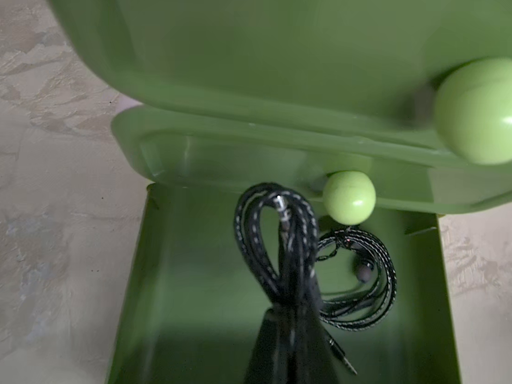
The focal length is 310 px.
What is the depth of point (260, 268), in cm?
9.4
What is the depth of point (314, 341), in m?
0.08
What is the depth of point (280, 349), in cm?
7.4
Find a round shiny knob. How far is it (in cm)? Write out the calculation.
Pixel: (490, 102)
Edge pixels: (492, 58), (492, 164)
Size in the image = 164 − 58 = 106 px
Physical size ≈ 2.2 cm
Depth = focal length × physical size ÷ size in the image = 310 × 2.2 ÷ 106 = 6.4 cm
